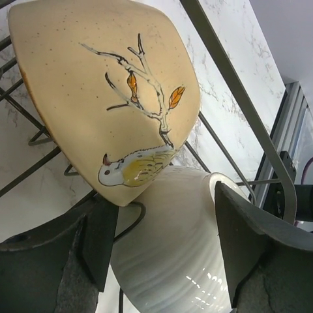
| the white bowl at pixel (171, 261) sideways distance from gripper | Right 0.3 cm. |
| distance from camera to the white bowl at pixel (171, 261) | 13.9 cm. |
